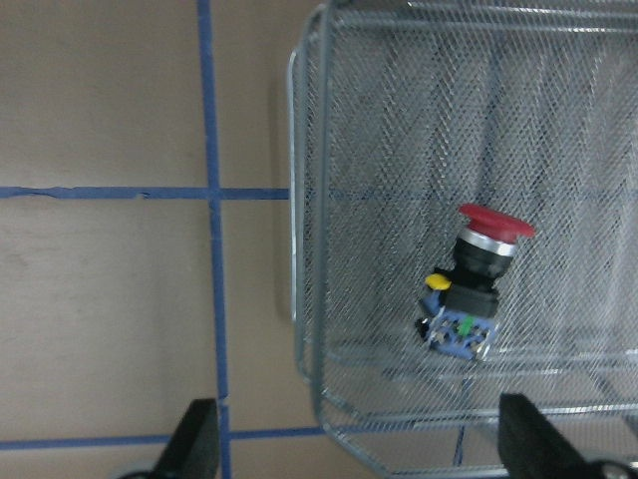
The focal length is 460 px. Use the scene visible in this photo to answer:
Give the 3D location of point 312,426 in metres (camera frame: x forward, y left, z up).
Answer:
(0.461, 0.009, -0.186)

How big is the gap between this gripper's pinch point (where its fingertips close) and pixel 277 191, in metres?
0.262

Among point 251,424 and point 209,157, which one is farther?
point 251,424

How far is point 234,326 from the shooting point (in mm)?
426

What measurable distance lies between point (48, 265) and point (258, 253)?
0.585 feet

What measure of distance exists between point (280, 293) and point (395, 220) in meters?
0.123

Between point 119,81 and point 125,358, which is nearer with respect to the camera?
point 119,81

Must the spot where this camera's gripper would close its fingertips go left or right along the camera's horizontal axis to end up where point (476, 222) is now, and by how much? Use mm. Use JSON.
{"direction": "right", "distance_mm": 80}

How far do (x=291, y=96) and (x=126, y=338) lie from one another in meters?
0.259

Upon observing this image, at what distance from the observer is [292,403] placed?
45.2cm

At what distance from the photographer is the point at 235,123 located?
1.248 feet

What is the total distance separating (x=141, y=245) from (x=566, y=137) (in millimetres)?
373

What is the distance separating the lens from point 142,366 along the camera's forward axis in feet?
1.400

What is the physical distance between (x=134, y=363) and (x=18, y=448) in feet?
0.468

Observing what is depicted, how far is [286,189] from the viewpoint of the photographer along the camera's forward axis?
0.399 metres

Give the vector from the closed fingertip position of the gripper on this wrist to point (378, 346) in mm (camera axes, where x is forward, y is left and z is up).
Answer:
(268, -41, -41)

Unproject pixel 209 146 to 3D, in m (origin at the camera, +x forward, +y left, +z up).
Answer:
(0.383, 0.092, 0.077)

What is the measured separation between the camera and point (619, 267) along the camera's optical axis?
42.5 cm

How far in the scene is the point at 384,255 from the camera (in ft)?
1.325

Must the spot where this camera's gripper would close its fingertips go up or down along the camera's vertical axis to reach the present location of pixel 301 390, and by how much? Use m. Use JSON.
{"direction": "down", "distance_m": 0.089}

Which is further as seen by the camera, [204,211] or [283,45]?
[204,211]

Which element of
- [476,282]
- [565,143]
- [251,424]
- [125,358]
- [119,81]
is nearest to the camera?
[476,282]

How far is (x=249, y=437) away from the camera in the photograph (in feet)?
1.501

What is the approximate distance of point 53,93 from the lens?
0.361 meters

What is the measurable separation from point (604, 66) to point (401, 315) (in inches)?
10.47

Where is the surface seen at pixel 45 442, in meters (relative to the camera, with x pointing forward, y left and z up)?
(0.436, 0.261, -0.192)

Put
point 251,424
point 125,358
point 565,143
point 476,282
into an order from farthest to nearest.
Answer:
point 251,424 → point 125,358 → point 565,143 → point 476,282
